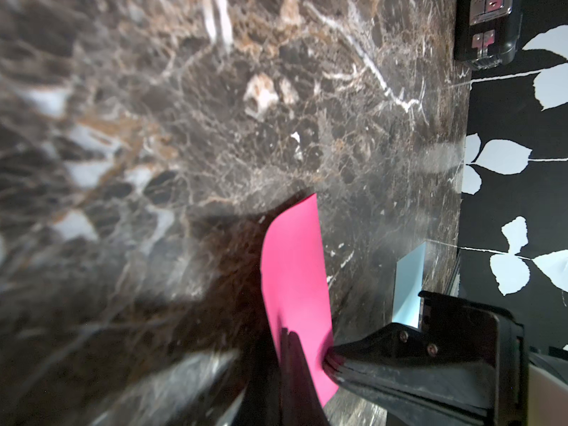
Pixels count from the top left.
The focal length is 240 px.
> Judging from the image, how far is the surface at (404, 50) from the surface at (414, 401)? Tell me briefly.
Approximately 213 mm.
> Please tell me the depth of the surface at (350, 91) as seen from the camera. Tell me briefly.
Roughly 126 mm.
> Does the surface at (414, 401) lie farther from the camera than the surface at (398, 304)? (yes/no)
no
